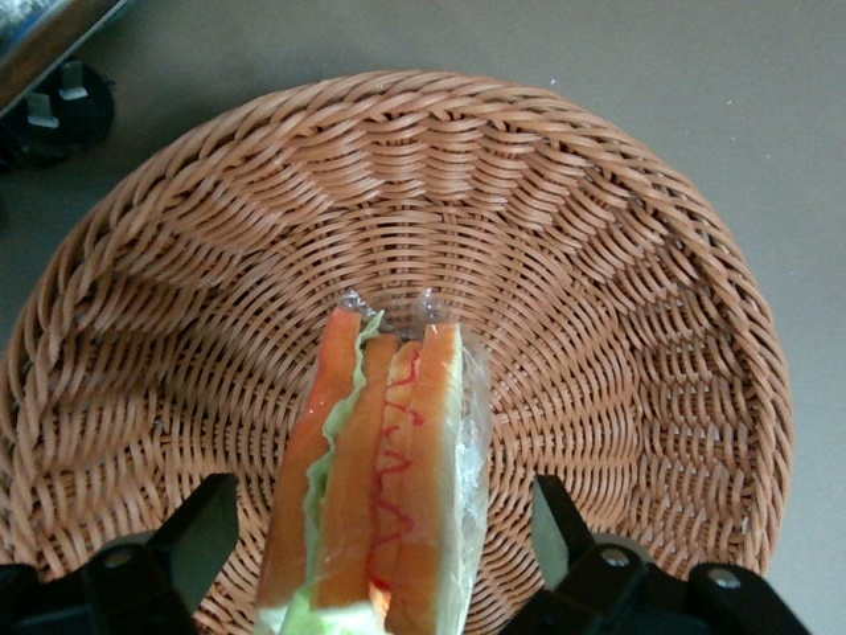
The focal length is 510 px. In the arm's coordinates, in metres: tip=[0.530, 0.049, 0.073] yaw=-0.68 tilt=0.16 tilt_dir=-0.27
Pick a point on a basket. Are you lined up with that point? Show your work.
Basket: at (160, 356)
Where the gripper would land: (388, 488)
Error right in the picture ≈ -0.086 m
Error up in the picture ≈ 0.036 m
Picture right, in the arm's axes = (cos(yaw), sin(yaw)) = (cos(-0.68), sin(-0.68)) = (0.778, -0.629)
Picture up, in the arm's axes = (-sin(yaw), cos(yaw)) = (0.629, 0.778)
Move = error right × picture right + error up × picture up = -0.086 × (0.778, -0.629) + 0.036 × (0.629, 0.778) = (-0.044, 0.082) m
New position = tip + move = (0.530, 0.049) + (-0.044, 0.082) = (0.486, 0.131) m
Distance to move = √((-0.044)² + 0.082²) = 0.093 m
Lined up (within 0.02 m)? 0.093 ≥ 0.02, so no
